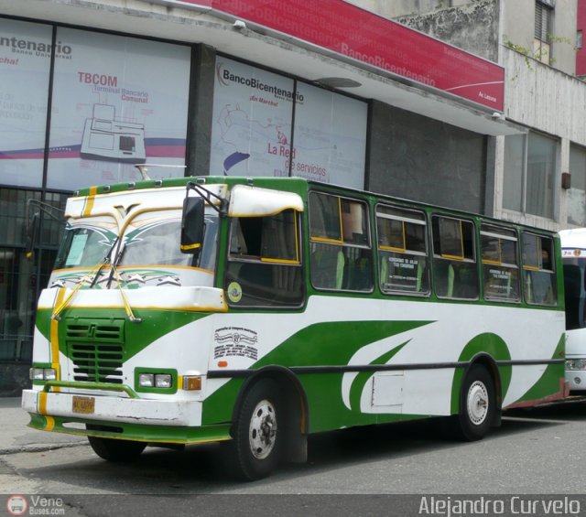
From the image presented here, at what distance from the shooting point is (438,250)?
11.0 meters

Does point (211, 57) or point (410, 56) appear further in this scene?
point (410, 56)

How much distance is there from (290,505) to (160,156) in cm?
916

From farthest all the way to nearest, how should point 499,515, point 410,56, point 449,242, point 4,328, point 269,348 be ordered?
point 410,56, point 4,328, point 449,242, point 269,348, point 499,515

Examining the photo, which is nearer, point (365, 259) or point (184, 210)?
point (184, 210)

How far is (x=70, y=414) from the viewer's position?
8281mm

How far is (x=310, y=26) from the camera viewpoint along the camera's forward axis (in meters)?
16.8

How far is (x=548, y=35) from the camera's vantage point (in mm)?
26734

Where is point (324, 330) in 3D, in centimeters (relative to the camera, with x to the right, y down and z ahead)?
(31, 70, 922)

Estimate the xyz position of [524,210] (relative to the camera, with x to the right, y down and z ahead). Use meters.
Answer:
(5.91, -1.24, 24.22)

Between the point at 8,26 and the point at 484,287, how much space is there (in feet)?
27.2

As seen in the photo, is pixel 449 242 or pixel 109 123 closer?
pixel 449 242

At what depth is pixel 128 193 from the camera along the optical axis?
8.94 metres

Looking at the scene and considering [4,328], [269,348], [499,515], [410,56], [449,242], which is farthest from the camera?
[410,56]

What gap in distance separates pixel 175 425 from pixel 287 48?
966cm

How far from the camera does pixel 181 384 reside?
25.7 feet

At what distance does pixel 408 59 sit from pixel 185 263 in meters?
12.2

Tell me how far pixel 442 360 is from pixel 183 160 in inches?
259

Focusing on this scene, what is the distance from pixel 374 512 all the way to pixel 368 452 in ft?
11.1

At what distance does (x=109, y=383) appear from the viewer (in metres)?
8.15

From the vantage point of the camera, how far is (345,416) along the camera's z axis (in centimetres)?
948

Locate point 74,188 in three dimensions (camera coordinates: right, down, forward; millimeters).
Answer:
(-3445, -1112, 14945)

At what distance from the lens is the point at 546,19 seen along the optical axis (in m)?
26.8
